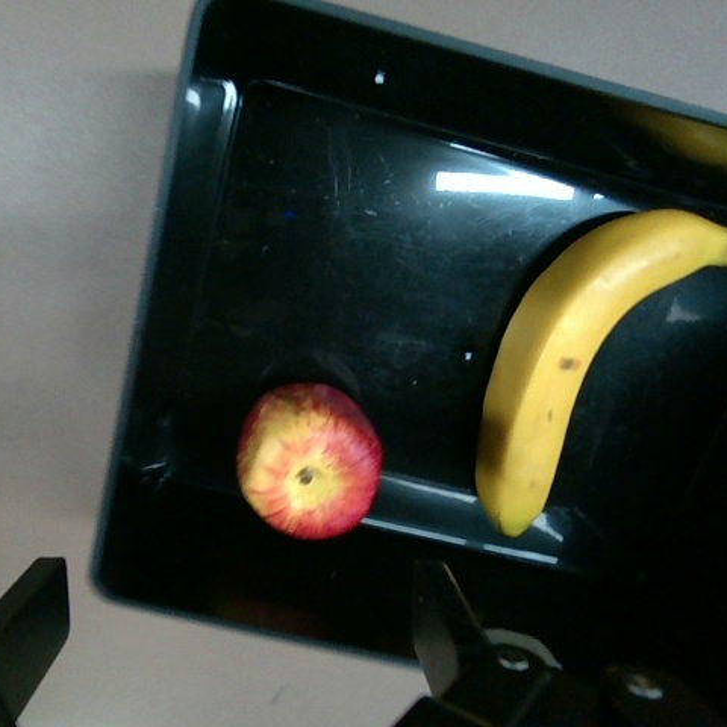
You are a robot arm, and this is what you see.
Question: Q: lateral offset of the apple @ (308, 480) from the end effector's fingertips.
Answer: right: 2.4 centimetres

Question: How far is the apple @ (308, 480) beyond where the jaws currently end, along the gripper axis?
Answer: approx. 10.6 centimetres

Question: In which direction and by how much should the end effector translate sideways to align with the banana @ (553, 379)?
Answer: right: 14.2 centimetres

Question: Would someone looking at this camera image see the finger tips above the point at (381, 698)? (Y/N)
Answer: Y

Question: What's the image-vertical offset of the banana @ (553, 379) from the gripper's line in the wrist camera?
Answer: up: 4.7 centimetres

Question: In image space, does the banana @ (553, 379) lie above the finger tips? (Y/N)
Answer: Y

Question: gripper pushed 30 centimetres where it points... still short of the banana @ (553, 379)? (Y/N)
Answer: N

